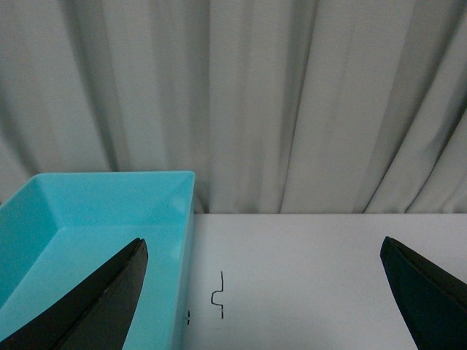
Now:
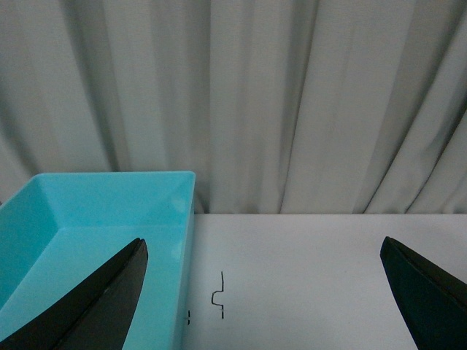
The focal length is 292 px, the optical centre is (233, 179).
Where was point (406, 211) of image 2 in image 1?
[406, 211]
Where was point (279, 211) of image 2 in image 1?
[279, 211]
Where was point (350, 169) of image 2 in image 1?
[350, 169]
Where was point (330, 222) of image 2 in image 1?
[330, 221]
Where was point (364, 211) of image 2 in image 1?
[364, 211]
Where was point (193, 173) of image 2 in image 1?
[193, 173]
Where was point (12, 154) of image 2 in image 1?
[12, 155]
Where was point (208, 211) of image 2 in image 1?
[208, 210]
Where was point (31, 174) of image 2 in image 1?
[30, 174]
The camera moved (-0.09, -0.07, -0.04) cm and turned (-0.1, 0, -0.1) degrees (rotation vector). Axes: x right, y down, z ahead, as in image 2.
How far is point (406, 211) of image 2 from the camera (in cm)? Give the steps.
Match in image 1: (406, 211)
Lens distortion: small
With the camera's turn undone = (406, 211) rotated by (0.1, 0, 0.1) degrees = (406, 211)
Disparity in x = 406 - 406 = 0 px, too small to triangulate
Depth ~ 54.1 cm
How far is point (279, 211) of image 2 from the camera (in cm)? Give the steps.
Match in image 1: (279, 211)
Lens distortion: small
With the camera's turn undone = (279, 211) rotated by (0.1, 0, 0.1) degrees = (279, 211)
Disparity in x = 279 - 279 = 0 px, too small to triangulate
Depth ~ 52.9 cm
